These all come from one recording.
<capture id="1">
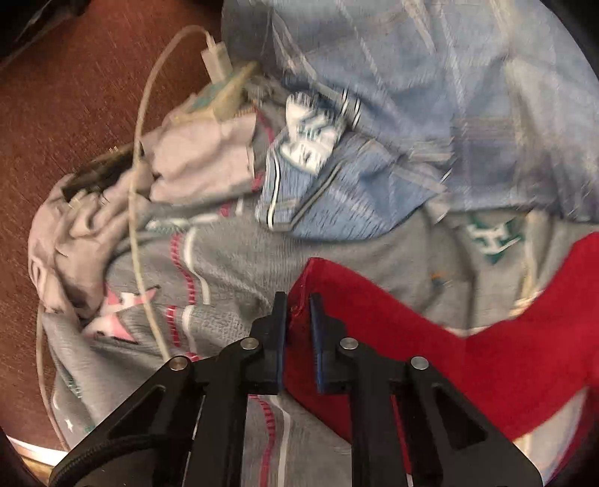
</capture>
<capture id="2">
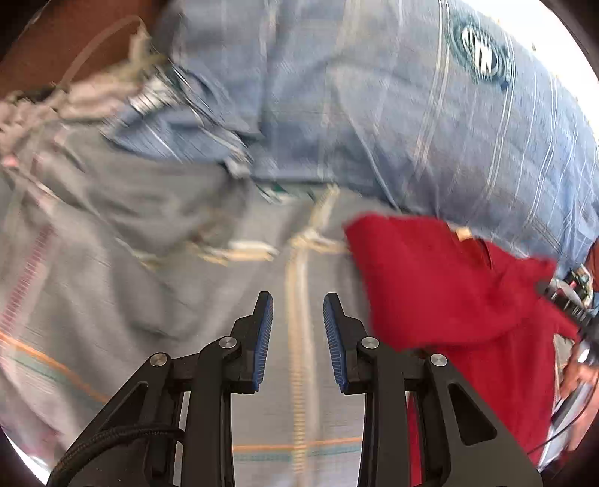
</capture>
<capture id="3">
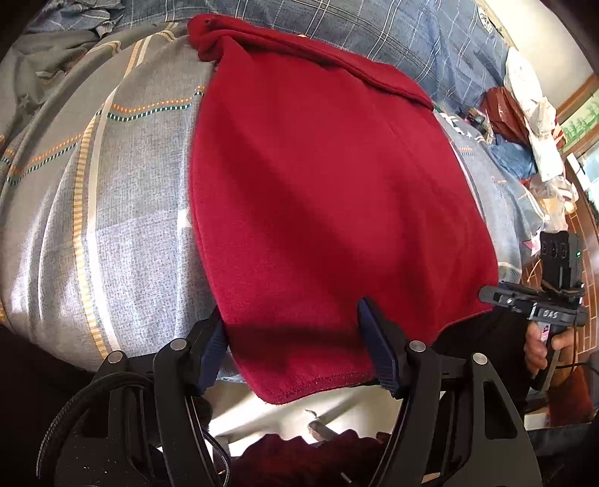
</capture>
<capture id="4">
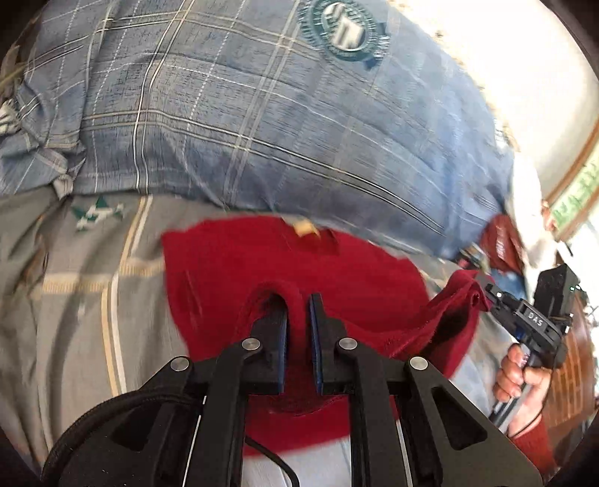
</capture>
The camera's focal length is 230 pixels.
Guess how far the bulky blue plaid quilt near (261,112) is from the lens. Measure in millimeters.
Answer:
272
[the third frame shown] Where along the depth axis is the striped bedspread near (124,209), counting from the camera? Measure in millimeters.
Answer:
109
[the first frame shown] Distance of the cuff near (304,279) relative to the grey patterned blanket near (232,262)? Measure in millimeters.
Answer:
42
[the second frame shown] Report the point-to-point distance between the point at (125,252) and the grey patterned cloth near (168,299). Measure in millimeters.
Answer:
54
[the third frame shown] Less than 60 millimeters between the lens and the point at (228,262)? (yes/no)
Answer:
No.
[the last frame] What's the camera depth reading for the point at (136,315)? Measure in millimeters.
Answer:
164
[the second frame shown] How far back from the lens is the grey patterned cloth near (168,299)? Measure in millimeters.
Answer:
169
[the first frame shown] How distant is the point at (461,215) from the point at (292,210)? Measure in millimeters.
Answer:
194
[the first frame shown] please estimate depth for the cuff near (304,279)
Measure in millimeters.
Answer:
127
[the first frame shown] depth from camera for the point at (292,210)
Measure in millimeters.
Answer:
149
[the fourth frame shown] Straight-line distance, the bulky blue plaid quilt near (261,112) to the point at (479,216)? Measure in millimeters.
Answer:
696
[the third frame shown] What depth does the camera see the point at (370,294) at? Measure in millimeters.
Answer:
135
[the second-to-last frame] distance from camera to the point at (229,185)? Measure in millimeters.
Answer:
117
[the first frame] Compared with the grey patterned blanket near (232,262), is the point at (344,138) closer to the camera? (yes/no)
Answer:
No.
